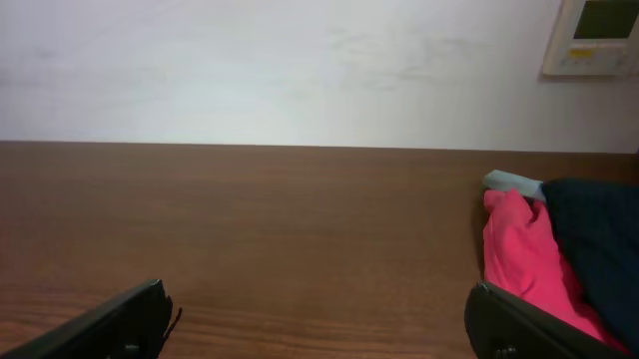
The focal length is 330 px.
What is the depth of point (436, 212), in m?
0.430
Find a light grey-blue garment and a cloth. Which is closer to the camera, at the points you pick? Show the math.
Light grey-blue garment: at (502, 180), depth: about 43.2 cm
Cloth: at (593, 207), depth: about 33.8 cm
Depths: 33.8 < 43.2
Answer: cloth
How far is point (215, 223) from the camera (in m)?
0.416
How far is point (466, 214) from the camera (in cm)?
42.4
